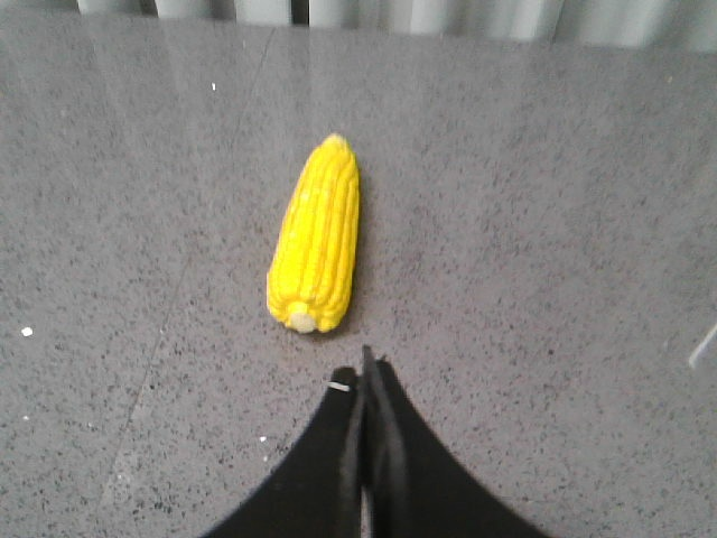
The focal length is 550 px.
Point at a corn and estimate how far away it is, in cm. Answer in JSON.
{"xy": [309, 275], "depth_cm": 31.5}
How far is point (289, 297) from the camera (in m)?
0.308
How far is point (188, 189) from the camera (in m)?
0.425
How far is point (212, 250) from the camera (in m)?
0.384
